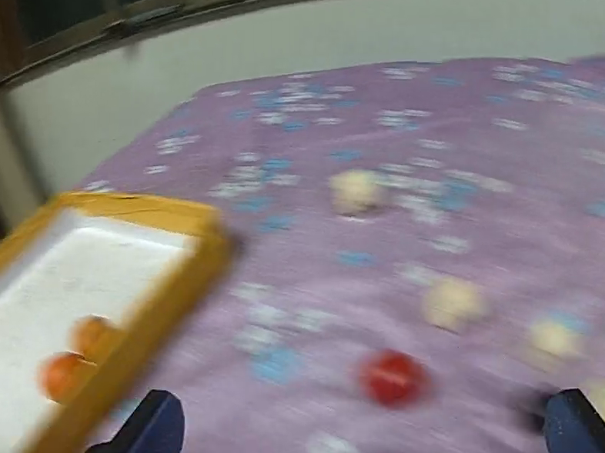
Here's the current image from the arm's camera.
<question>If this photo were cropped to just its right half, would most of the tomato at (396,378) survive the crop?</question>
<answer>yes</answer>
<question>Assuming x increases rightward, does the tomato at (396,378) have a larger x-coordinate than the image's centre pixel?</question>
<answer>yes</answer>
